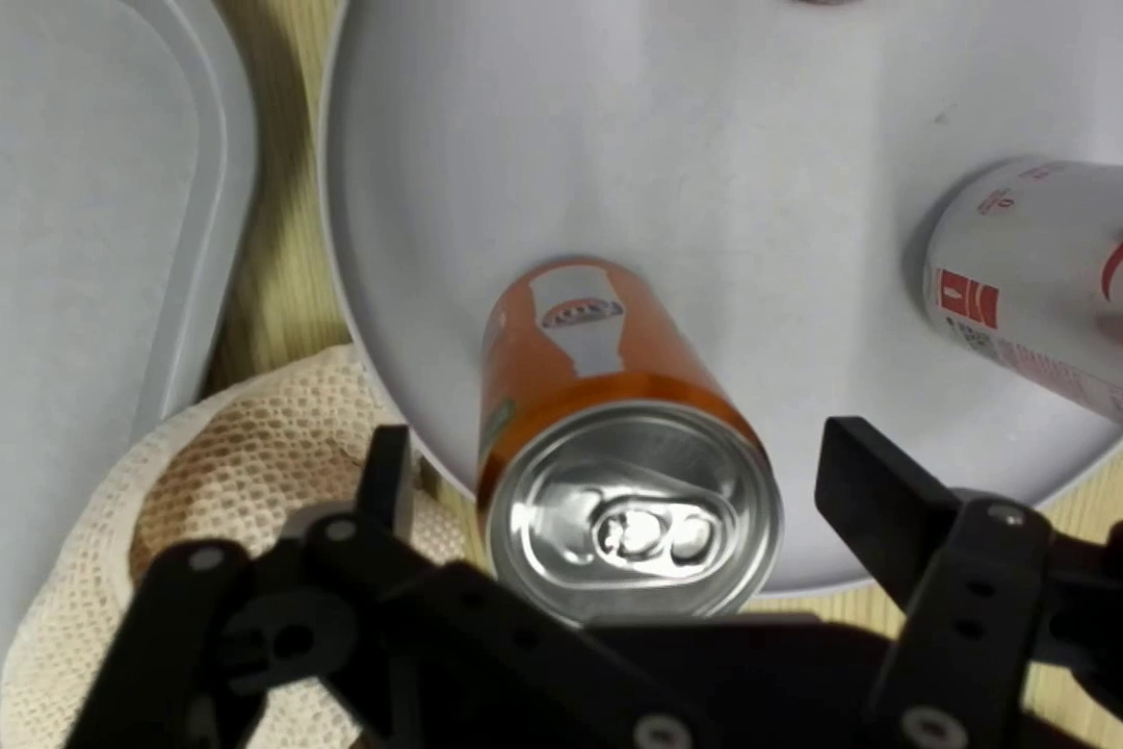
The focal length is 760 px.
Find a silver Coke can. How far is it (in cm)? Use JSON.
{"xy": [1037, 281], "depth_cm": 17.8}
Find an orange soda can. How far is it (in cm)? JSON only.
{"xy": [596, 333], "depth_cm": 16.3}
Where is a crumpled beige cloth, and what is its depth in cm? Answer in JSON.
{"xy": [269, 459], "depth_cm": 22.6}
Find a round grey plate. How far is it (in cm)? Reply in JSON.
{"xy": [767, 134], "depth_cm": 21.4}
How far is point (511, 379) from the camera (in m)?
0.162
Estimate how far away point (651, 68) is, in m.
0.208
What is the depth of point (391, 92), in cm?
20.5
